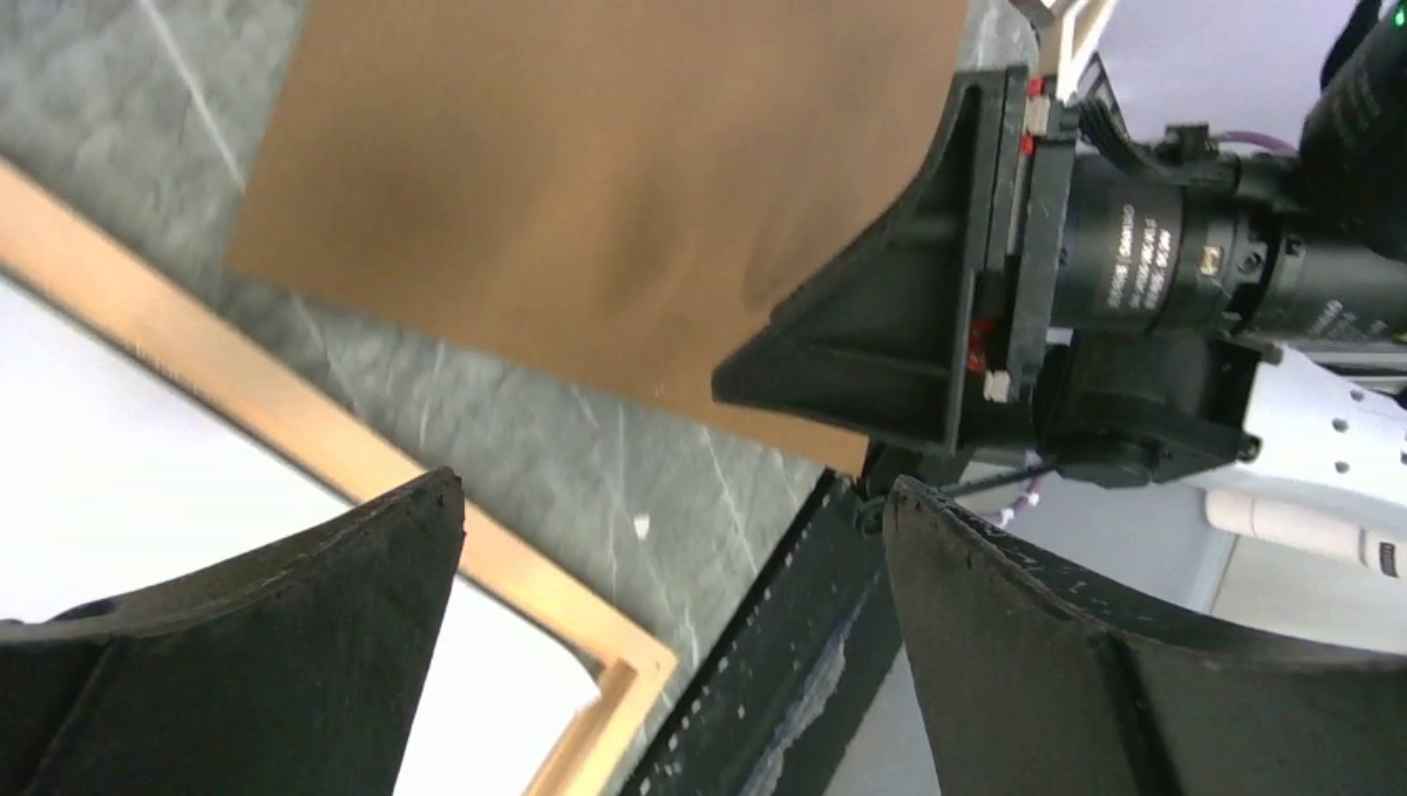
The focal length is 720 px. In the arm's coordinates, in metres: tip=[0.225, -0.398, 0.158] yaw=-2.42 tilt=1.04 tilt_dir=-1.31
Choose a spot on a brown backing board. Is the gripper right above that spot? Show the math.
Brown backing board: pixel (75, 266)
Going straight down, the gripper lands at: (449, 447)
Gap right in the image ≈ -0.104 m
Gap up in the image ≈ 0.051 m
Image right, in the arm's axes = (cos(yaw), sin(yaw)) = (cos(-2.42), sin(-2.42)) = (-0.751, -0.661)
Image up, in the arm's axes = (-sin(yaw), cos(yaw)) = (0.661, -0.751)
Move = gap right * image right + gap up * image up = -0.104 * (-0.751, -0.661) + 0.051 * (0.661, -0.751) = (0.112, 0.030) m
Target = tip + move = (0.225, -0.398) + (0.112, 0.030) = (0.337, -0.368) m
Length of the move = sqrt(0.112^2 + 0.030^2) = 0.116 m
Lined up (within 0.02 m)? 0.116 >= 0.02, so no
